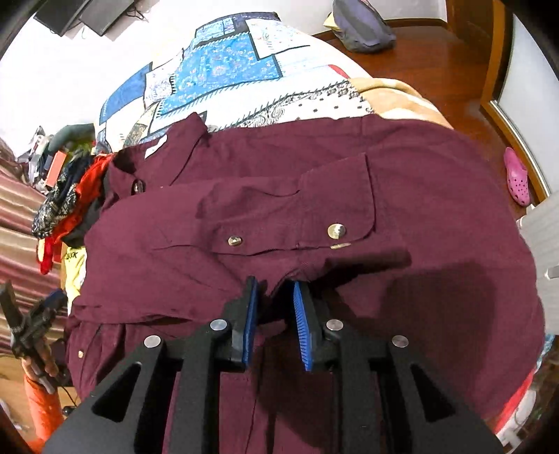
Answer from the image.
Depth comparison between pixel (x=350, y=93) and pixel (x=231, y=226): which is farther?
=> Pixel (x=350, y=93)
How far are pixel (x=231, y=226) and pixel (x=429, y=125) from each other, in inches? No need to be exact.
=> 8 inches
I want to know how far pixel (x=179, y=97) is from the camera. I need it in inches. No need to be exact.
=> 14 inches
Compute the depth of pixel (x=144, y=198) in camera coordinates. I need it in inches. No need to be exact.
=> 9 inches
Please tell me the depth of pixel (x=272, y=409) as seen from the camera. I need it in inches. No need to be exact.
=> 4 inches
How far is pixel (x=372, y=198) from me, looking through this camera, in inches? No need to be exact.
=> 6 inches
